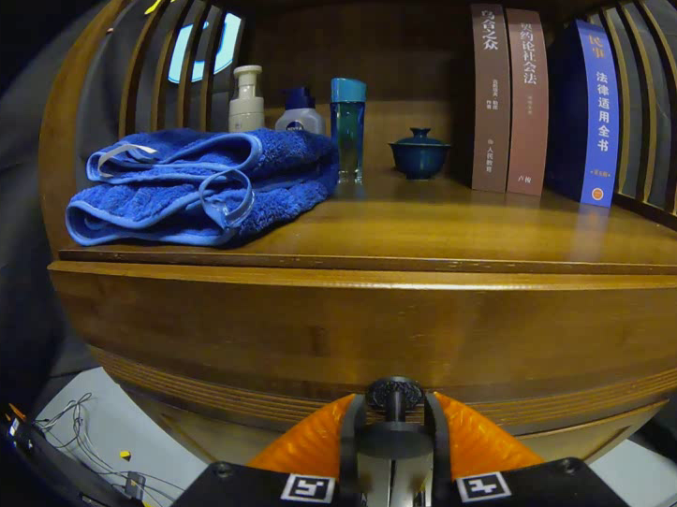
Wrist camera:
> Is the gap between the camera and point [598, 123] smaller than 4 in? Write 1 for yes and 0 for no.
0
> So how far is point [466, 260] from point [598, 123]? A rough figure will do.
11 in
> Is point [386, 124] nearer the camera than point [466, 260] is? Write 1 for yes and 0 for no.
0
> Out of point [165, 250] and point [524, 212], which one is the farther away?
Point [524, 212]
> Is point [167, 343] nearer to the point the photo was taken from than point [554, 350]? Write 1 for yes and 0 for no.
0
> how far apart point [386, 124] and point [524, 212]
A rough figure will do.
12 in
